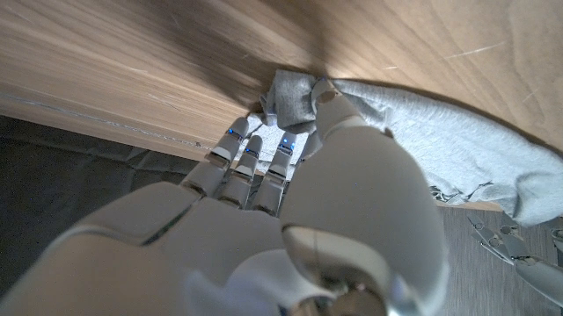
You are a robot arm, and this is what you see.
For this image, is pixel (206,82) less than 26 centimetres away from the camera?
Yes.
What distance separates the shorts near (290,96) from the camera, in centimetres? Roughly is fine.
13 centimetres.
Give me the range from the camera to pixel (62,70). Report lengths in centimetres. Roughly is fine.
19 centimetres.
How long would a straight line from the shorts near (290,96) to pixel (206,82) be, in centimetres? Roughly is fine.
8 centimetres.
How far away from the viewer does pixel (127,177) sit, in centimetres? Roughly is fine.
57 centimetres.
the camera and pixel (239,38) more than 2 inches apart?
Yes.
